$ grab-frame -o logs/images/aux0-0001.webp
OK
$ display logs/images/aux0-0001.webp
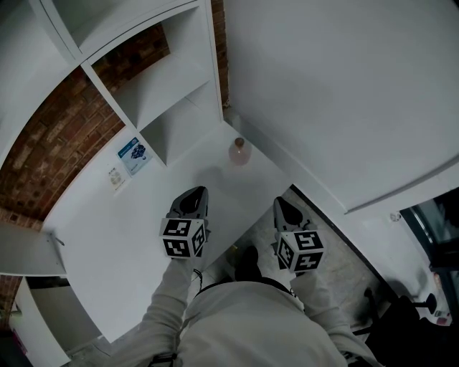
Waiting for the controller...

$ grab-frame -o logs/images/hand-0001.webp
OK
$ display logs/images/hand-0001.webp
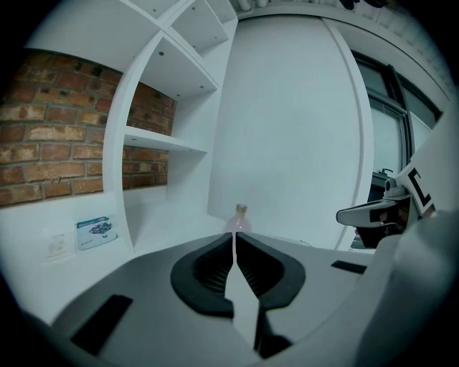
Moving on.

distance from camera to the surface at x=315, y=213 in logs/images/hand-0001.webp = 0.503 m.
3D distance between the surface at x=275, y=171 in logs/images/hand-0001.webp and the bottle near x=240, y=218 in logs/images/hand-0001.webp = 0.400 m.
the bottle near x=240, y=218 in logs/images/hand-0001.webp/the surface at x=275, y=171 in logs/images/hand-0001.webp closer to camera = The bottle near x=240, y=218 in logs/images/hand-0001.webp.
